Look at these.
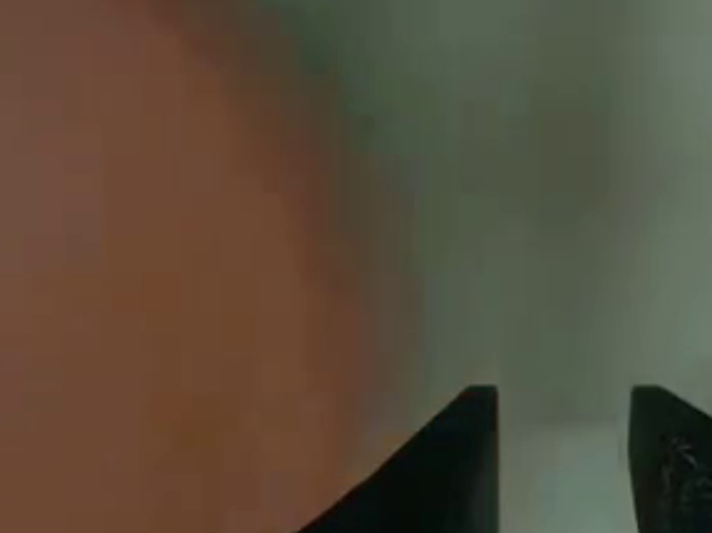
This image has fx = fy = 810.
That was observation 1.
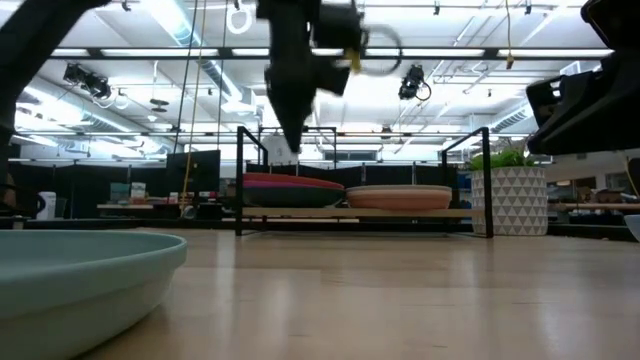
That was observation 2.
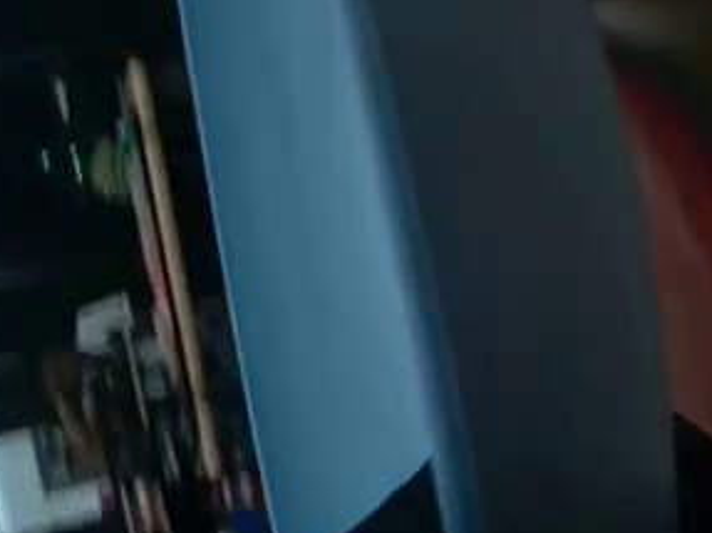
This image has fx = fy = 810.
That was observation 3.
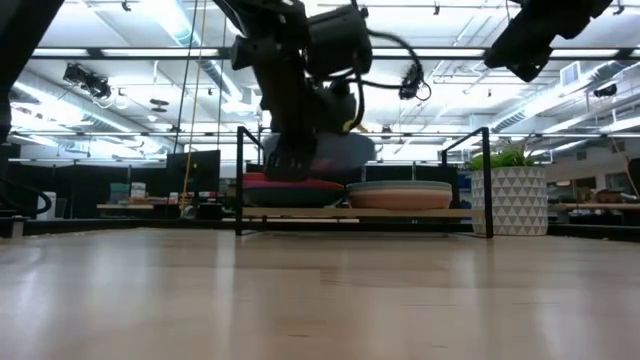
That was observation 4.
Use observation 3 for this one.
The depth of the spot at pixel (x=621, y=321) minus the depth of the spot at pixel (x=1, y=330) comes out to -2232 mm.
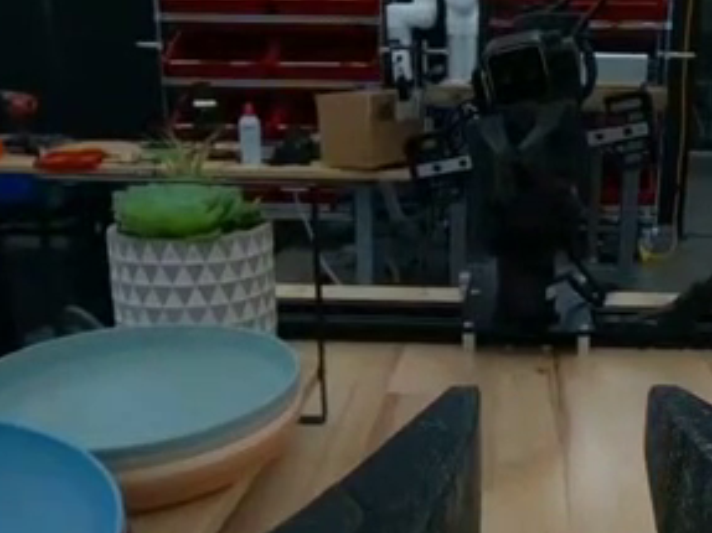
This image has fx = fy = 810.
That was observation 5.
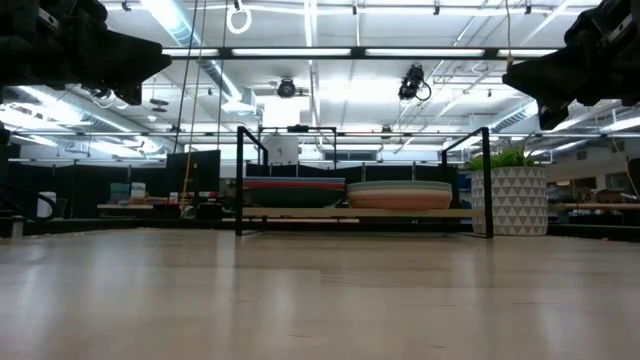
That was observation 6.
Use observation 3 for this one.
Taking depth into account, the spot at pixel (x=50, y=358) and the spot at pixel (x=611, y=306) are 2398 mm apart.
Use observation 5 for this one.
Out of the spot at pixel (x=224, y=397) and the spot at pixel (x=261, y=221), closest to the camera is the spot at pixel (x=224, y=397).
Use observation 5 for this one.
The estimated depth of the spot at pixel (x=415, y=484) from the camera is 75 mm.
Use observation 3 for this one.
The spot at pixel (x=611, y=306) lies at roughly 62 mm from the camera.
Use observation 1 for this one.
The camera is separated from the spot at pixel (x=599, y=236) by 200 mm.
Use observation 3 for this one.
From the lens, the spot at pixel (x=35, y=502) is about 2264 mm away.
